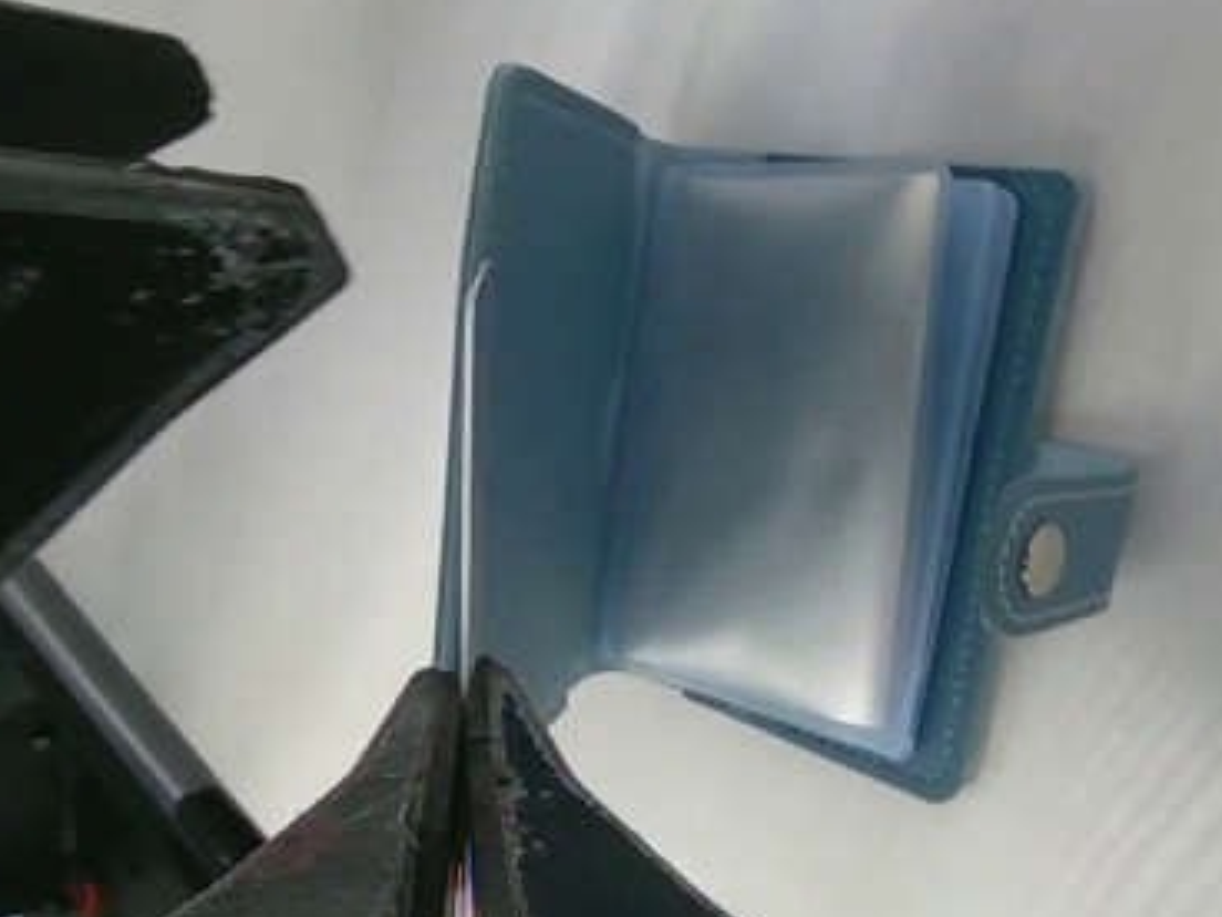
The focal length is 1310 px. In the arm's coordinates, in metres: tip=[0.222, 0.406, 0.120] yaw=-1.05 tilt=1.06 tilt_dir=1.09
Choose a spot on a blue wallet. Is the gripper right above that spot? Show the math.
Blue wallet: pixel (755, 480)
Going straight down, the gripper lands at: (769, 642)
Offset right in the image ~ -0.002 m
Offset up in the image ~ 0.024 m
Image right, in the arm's axes = (cos(yaw), sin(yaw)) = (cos(-1.05), sin(-1.05)) = (0.498, -0.867)
Image up, in the arm's axes = (-sin(yaw), cos(yaw)) = (0.867, 0.498)
Move = offset right * image right + offset up * image up = -0.002 * (0.498, -0.867) + 0.024 * (0.867, 0.498) = (0.020, 0.014) m
Goal = tip + move = (0.222, 0.406) + (0.020, 0.014) = (0.242, 0.420) m
Length of the move = sqrt(0.020**2 + 0.014**2) = 0.024 m
Lined up (within 0.02 m)? 0.024 >= 0.02, so no
